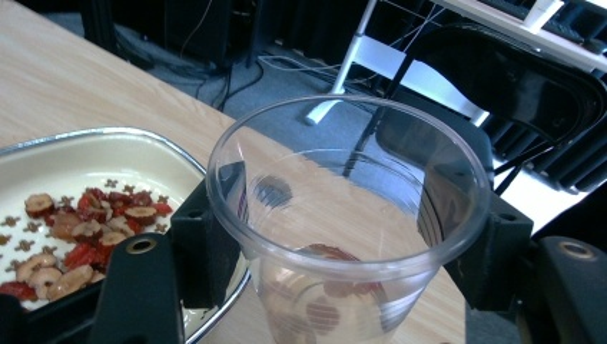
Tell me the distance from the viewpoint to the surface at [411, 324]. about 11.9 inches
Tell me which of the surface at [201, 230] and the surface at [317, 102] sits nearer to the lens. the surface at [201, 230]
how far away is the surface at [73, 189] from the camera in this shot about 7.2 inches
